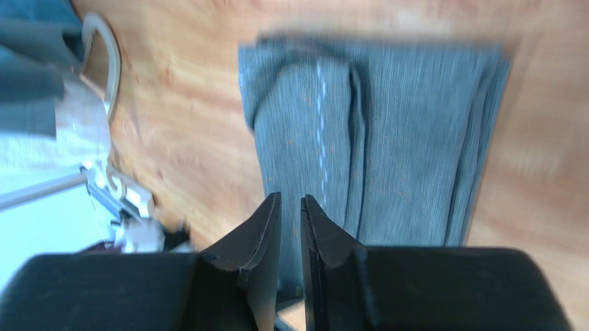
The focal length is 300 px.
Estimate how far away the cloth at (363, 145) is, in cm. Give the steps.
Actual size ≈ 17.1 cm
Edges: (260, 167), (495, 118)
Size in pixels = √((495 - 260)² + (167 - 118)²) = 240 px
Depth = focal length · actual size / size in pixels = 300 · 17.1 / 240 = 21.4 cm
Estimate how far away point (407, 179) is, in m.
0.197
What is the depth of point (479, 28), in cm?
14.3
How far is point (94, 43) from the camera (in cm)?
42.3
